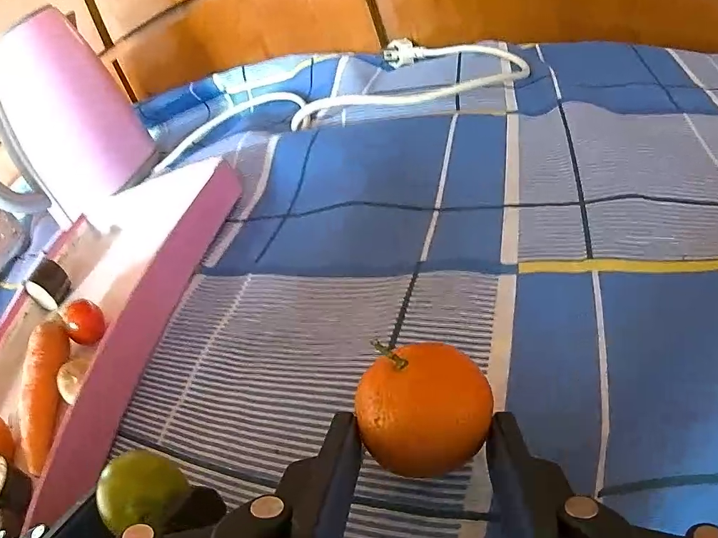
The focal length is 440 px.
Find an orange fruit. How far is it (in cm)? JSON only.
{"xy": [422, 405], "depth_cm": 10.7}
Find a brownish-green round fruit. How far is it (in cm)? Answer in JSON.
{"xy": [140, 486], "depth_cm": 10.1}
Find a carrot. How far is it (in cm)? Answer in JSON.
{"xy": [48, 347], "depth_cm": 18.6}
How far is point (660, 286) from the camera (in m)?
0.166
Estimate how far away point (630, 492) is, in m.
0.113
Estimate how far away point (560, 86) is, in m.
0.294
